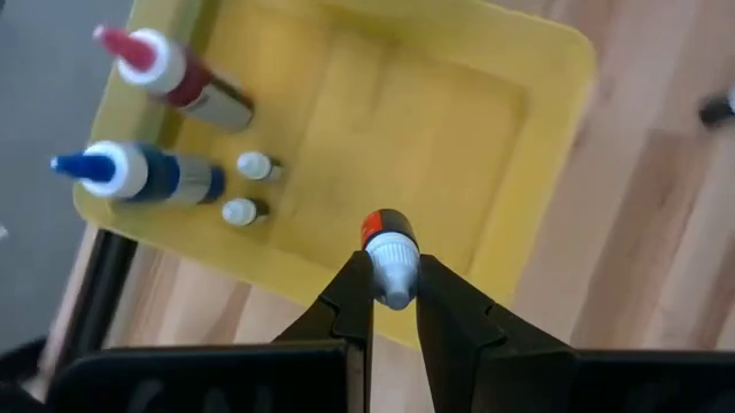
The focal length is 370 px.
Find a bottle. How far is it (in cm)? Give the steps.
Position in the image: (159, 68)
Opposite edges: (161, 97), (185, 51)
Size in the image = sqrt((185 - 161)**2 + (97 - 51)**2) = 52 px
True size ~ 2.7 cm
Depth = focal length * true size / size in the image = 370 * 2.7 / 52 = 19.2 cm
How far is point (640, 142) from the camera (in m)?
0.246
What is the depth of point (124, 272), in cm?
27.9
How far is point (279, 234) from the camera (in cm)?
26.9
